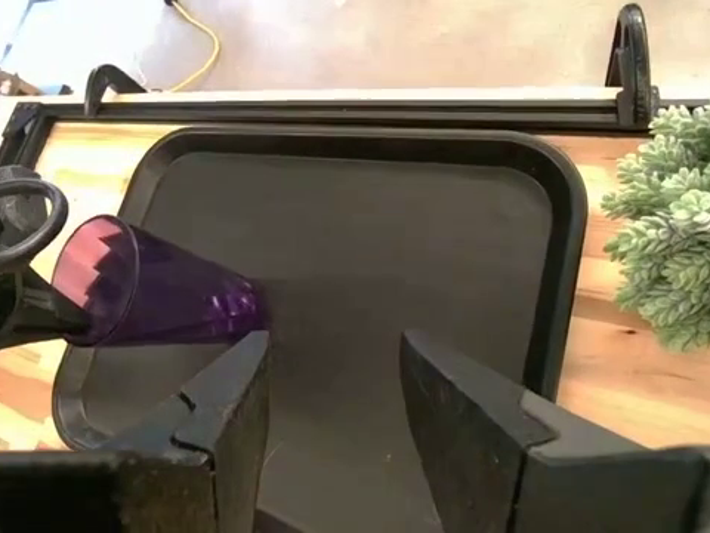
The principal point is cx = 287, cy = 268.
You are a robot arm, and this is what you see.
Estimate the position of the purple cup with respect to the gripper's fingertips: three numbers x, y, z in mm, camera axes x right, y down, z forward. -> [-109, 2, 230]
Tell me the x, y and z of the bushy green plant as seen from the camera, in mm, with x right, y down, z forward. -> [174, -30, 213]
